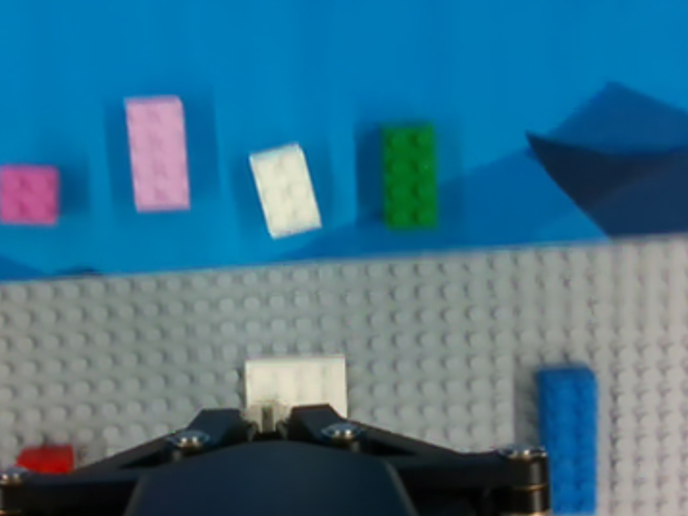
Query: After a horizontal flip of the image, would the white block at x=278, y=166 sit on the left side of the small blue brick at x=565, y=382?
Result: no
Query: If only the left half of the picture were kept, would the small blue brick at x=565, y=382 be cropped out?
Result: yes
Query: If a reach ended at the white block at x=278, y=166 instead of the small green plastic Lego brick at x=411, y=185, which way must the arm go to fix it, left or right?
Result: right
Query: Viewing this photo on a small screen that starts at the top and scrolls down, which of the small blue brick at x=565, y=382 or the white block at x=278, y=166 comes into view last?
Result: the small blue brick
